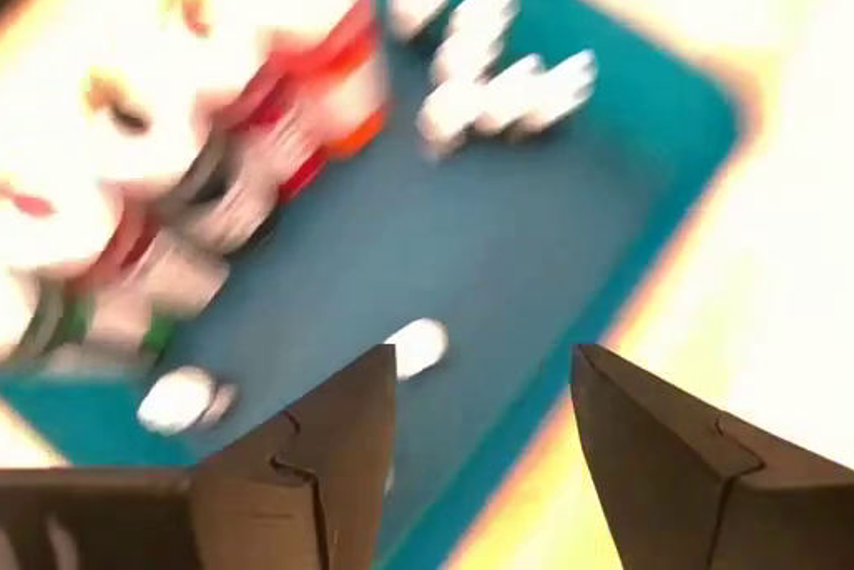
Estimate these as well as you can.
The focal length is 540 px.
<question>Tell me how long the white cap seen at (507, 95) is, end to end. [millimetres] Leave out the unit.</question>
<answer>37</answer>
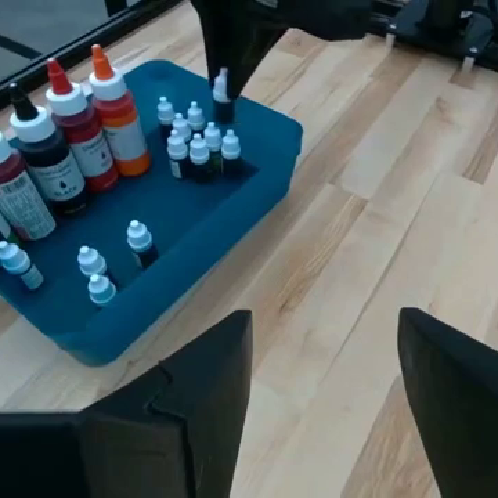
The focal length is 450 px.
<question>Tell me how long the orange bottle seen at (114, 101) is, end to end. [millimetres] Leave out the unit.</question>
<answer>119</answer>
